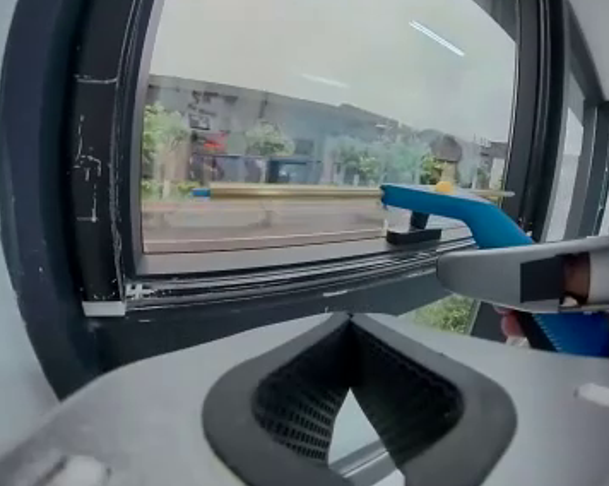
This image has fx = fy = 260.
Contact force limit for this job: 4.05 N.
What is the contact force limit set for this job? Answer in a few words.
4.05 N
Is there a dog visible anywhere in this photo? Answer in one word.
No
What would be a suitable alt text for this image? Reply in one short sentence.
A wrist camera view of a gripper in front of a window, with a tool held against the glass.
Say the depth of the squeegee seen at (452, 209). Answer in metres. Roughly is fine. Format: JSON
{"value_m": 0.15}
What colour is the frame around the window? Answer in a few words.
Dark grey or black.
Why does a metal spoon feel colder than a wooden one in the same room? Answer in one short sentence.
Metal conducts heat away from your hand faster than wood does.
Is the distance from the camera to point (536, 240) smaller than the distance from the camera to point (336, 387)? Format: JSON
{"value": false}
